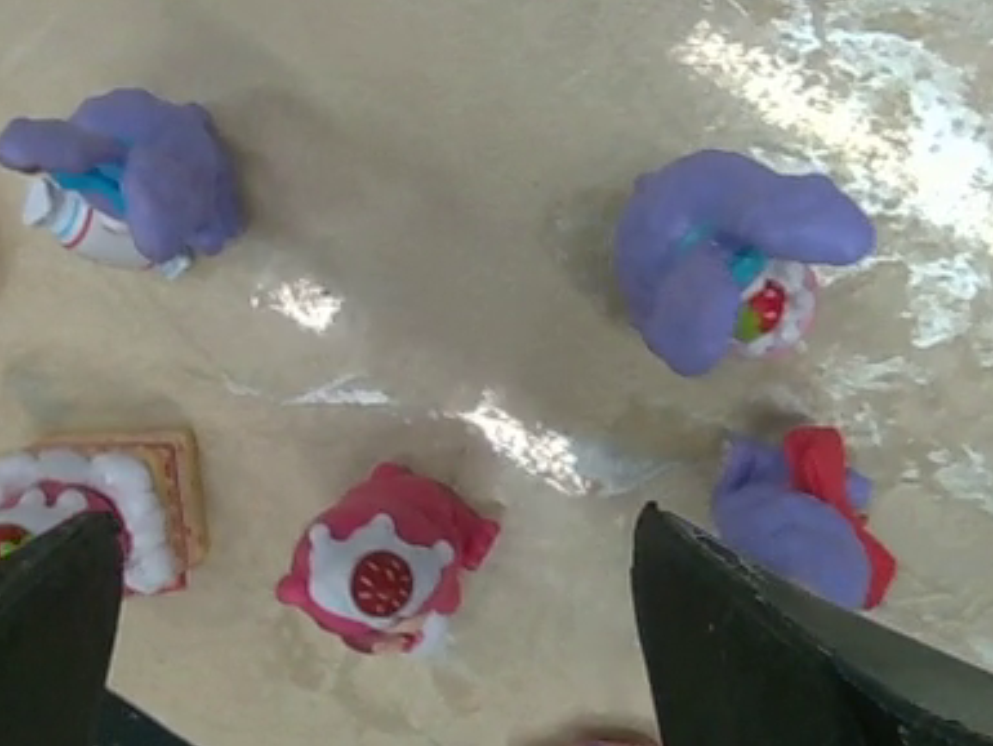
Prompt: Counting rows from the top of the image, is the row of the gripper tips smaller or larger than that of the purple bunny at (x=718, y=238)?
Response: Larger.

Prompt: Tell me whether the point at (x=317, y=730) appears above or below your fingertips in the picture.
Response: Below.

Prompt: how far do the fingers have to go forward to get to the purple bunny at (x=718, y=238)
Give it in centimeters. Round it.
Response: 5 cm.

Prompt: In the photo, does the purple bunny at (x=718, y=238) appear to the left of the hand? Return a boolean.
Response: False

